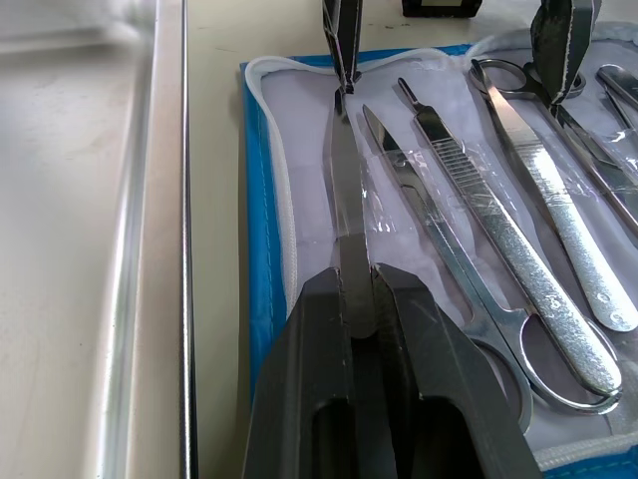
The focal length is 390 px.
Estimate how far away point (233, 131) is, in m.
0.150
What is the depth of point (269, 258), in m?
0.106
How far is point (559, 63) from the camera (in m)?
0.138
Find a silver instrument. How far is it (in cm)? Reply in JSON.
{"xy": [592, 363], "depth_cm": 9.2}
